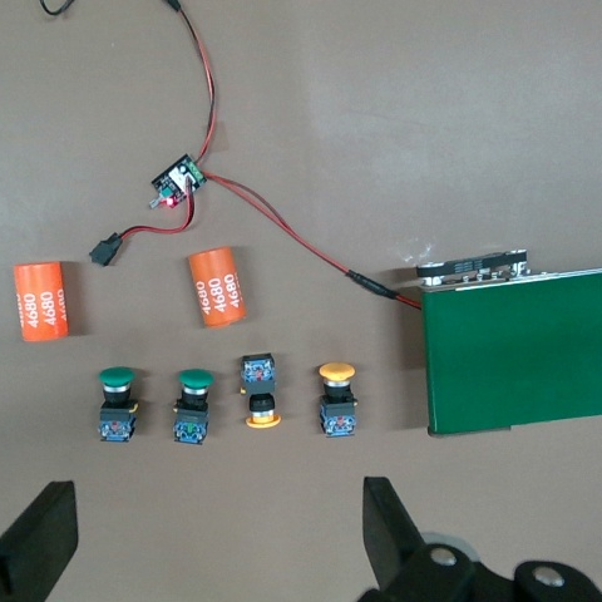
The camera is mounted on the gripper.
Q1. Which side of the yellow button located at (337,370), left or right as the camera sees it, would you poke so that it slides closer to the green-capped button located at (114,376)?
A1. right

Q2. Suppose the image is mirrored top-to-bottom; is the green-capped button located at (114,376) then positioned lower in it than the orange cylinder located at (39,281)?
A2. no

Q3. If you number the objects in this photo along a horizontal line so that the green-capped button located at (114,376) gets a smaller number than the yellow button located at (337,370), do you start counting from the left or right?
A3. left

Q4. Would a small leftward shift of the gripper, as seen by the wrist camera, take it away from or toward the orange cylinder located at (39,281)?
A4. toward

